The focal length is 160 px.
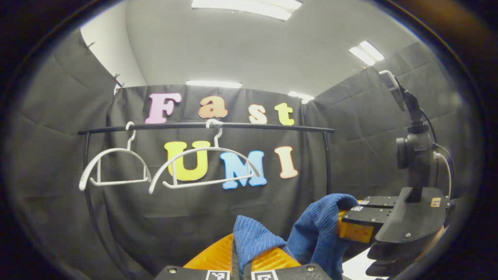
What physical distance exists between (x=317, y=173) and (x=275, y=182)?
14.36 inches

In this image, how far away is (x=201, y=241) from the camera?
2.681 feet

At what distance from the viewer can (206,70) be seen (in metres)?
2.715

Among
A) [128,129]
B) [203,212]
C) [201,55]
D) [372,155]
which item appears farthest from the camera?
[201,55]

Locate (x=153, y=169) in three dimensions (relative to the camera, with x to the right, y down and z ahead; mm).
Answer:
(-685, 225, 924)

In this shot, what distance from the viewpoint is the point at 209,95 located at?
1.388 meters

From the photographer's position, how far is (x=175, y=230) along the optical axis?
0.785m

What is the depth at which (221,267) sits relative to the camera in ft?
0.213

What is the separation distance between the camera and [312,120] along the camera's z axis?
1.290 metres

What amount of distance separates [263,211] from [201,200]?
1.651 feet

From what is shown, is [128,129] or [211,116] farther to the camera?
[211,116]

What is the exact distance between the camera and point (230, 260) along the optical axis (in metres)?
0.076

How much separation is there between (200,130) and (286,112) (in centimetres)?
79.5

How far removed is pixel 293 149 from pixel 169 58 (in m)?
2.788

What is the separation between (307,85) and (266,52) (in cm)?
122.8

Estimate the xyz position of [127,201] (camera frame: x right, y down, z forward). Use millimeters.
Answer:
(-838, 459, 717)

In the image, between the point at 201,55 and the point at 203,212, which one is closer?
the point at 203,212

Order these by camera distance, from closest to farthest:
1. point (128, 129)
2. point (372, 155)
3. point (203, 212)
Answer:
point (128, 129) < point (203, 212) < point (372, 155)

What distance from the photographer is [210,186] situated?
1021 mm

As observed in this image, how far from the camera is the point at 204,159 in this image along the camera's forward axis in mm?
1112

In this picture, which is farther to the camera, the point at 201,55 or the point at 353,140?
the point at 201,55

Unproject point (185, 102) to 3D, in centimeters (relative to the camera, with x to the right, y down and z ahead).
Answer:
(-55.8, -39.8, 126.9)

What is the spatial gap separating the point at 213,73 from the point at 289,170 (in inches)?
103.82
